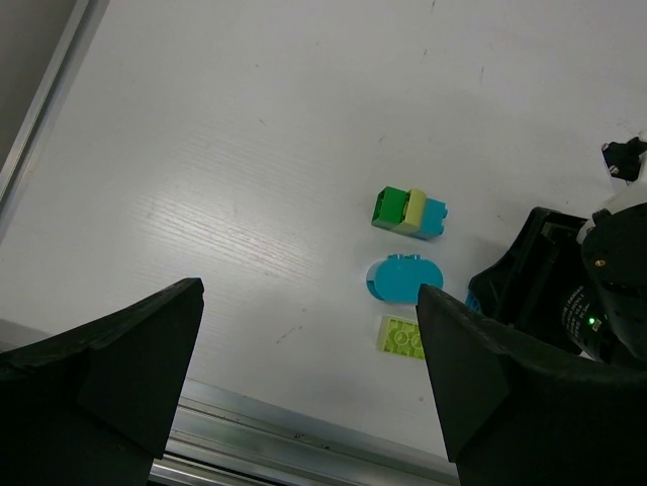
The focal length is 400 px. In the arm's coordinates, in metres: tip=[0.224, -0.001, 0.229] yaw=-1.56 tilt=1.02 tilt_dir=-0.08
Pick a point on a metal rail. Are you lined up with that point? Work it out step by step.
Metal rail: at (303, 435)
Spot straight below the gripper: (283, 295)
Error right in the picture ≈ 0.021 m
Error up in the picture ≈ -0.126 m
Picture right, in the arm's axes = (cos(yaw), sin(yaw)) = (cos(-1.56), sin(-1.56)) = (0.011, -1.000)
Picture up, in the arm's axes = (-sin(yaw), cos(yaw)) = (1.000, 0.011)
Move = error right × picture right + error up × picture up = 0.021 × (0.011, -1.000) + (-0.126) × (1.000, 0.011) = (-0.126, -0.022) m
Goal = tip + move = (0.224, -0.001) + (-0.126, -0.022) = (0.098, -0.023) m
Length of the move = √((-0.126)² + (-0.022)²) = 0.128 m
Lined up (within 0.02 m)? 0.128 ≥ 0.02, so no
